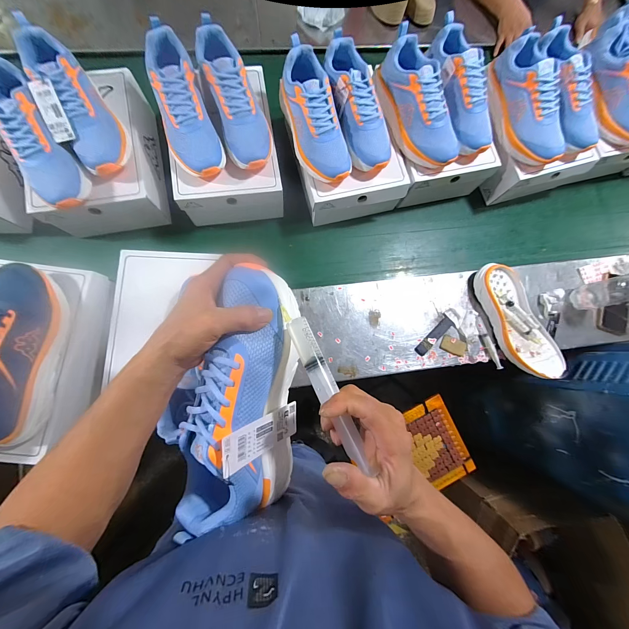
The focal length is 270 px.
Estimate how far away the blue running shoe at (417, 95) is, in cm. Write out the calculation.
Opposite edges: (399, 25), (435, 169)
Physical span across the view ≈ 33.8 cm
Span in pixels = √((435 - 399)² + (169 - 25)²) = 148 px
Depth = focal length · physical span / span in pixels = 270 · 33.8 / 148 = 61.7 cm
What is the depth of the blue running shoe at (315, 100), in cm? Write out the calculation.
Opposite edges: (293, 34), (333, 184)
Physical span across the view ≈ 34.1 cm
Span in pixels = √((333 - 293)² + (184 - 34)²) = 155 px
Depth = focal length · physical span / span in pixels = 270 · 34.1 / 155 = 59.4 cm
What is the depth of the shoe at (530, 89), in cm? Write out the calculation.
Opposite edges: (529, 28), (541, 166)
Physical span across the view ≈ 32.8 cm
Span in pixels = √((541 - 529)² + (166 - 28)²) = 139 px
Depth = focal length · physical span / span in pixels = 270 · 32.8 / 139 = 63.7 cm
